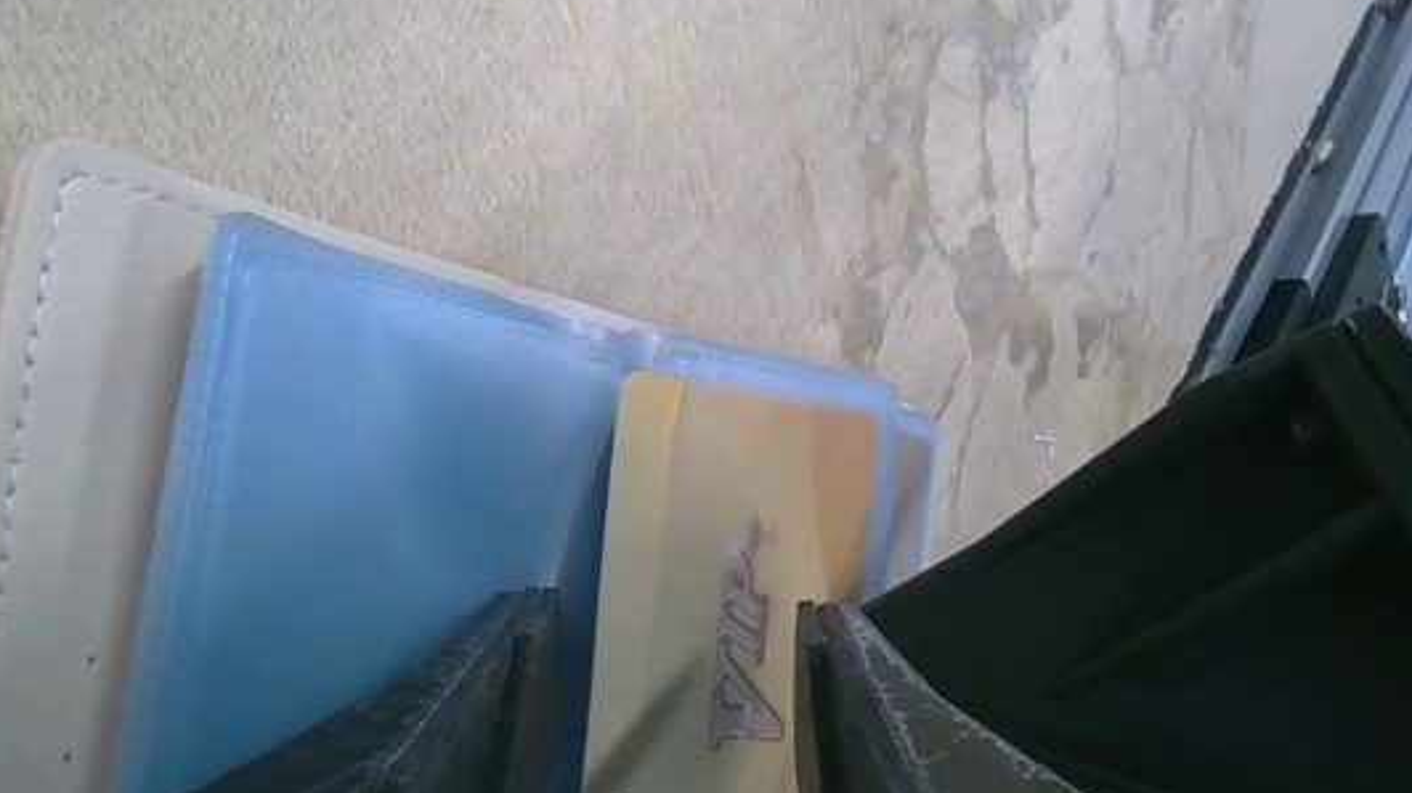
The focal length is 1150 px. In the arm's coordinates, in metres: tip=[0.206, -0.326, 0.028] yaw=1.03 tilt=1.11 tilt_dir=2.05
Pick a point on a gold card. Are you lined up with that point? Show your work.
Gold card: at (744, 465)
Where the gripper would land, going straight down: (654, 615)
Offset right in the image ~ 0.017 m
Offset up in the image ~ 0.020 m
Image right, in the arm's axes = (cos(yaw), sin(yaw)) = (cos(1.03), sin(1.03)) = (0.515, 0.857)
Image up, in the arm's axes = (-sin(yaw), cos(yaw)) = (-0.857, 0.515)
Move = offset right * image right + offset up * image up = 0.017 * (0.515, 0.857) + 0.020 * (-0.857, 0.515) = (-0.008, 0.025) m
New position = tip + move = (0.206, -0.326) + (-0.008, 0.025) = (0.198, -0.301) m
Length of the move = sqrt((-0.008)**2 + 0.025**2) = 0.026 m
Lined up (within 0.02 m)? 0.026 >= 0.02, so no
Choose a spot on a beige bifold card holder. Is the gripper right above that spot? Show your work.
Beige bifold card holder: at (298, 444)
Where the gripper would land, going straight down: (654, 615)
Offset right in the image ~ -0.048 m
Offset up in the image ~ 0.021 m
Image right, in the arm's axes = (cos(yaw), sin(yaw)) = (cos(1.03), sin(1.03)) = (0.515, 0.857)
Image up, in the arm's axes = (-sin(yaw), cos(yaw)) = (-0.857, 0.515)
Move = offset right * image right + offset up * image up = -0.048 * (0.515, 0.857) + 0.021 * (-0.857, 0.515) = (-0.043, -0.030) m
New position = tip + move = (0.206, -0.326) + (-0.043, -0.030) = (0.163, -0.356) m
Length of the move = sqrt((-0.043)**2 + (-0.030)**2) = 0.052 m
Lined up (within 0.02 m)? 0.052 >= 0.02, so no
